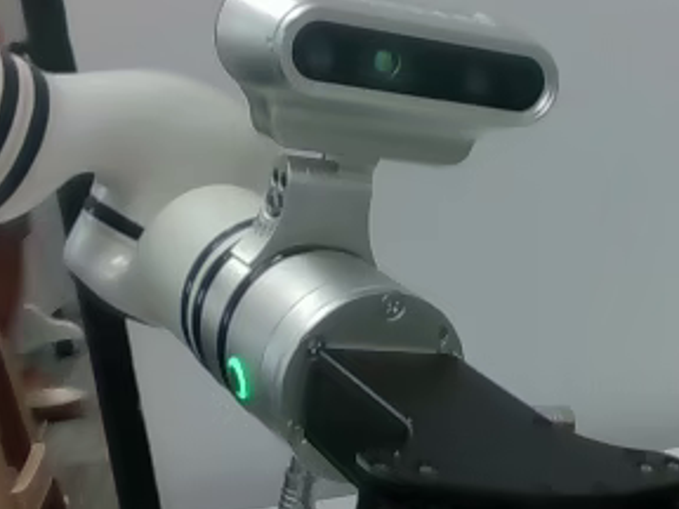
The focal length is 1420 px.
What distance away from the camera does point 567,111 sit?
736mm

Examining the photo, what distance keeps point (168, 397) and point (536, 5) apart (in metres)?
0.29

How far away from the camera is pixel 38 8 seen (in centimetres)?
73.8

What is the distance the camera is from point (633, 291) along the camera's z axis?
760mm

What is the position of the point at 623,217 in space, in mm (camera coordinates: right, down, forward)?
(150, -20, 749)

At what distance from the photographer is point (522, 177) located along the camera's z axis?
0.75 meters

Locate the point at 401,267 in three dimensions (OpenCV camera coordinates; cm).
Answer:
(3.3, 0.7, 76.3)

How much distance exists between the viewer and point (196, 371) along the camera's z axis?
2.573ft

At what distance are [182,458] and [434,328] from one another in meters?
0.40

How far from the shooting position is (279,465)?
31.35 inches

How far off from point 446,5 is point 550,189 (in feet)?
0.36

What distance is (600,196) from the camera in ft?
2.45

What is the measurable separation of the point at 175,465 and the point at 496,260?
8.39 inches

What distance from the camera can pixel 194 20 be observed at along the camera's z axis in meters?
0.73

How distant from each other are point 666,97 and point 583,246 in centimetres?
8.9

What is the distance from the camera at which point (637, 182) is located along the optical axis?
2.441 feet

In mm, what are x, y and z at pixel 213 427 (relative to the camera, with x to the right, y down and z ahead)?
(-70, 96, 794)
